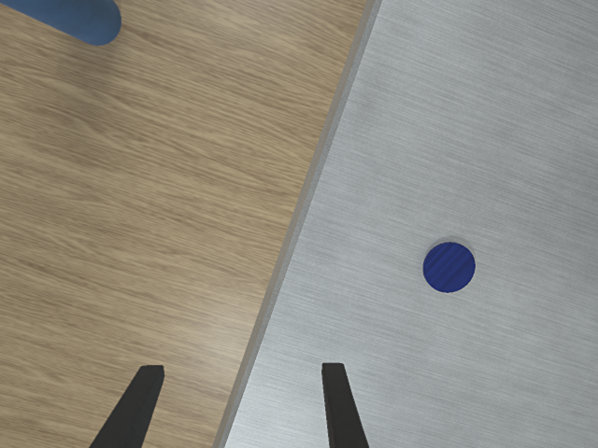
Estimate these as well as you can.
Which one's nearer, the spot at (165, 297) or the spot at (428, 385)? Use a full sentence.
Checking the spot at (165, 297) against the spot at (428, 385), the one with less depth is the spot at (428, 385).
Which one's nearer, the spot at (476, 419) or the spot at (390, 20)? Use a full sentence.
Checking the spot at (476, 419) against the spot at (390, 20), the one with less depth is the spot at (390, 20).
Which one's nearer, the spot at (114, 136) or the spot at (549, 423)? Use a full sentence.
Checking the spot at (114, 136) against the spot at (549, 423), the one with less depth is the spot at (549, 423).
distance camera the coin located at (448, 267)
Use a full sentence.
The camera sees the coin located at (448, 267) at a depth of 15.4 cm.
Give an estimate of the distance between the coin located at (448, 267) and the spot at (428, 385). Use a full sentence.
The real-world distance between the coin located at (448, 267) and the spot at (428, 385) is approximately 4.7 cm.
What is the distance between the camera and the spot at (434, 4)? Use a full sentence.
Relative to the camera, the spot at (434, 4) sits at a depth of 13.8 cm.
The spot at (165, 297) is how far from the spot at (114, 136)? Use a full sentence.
From the spot at (114, 136) to the spot at (165, 297) it is 32.5 cm.
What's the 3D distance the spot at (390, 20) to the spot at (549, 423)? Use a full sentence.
Measured point to point, the spot at (390, 20) and the spot at (549, 423) are 16.0 cm apart.
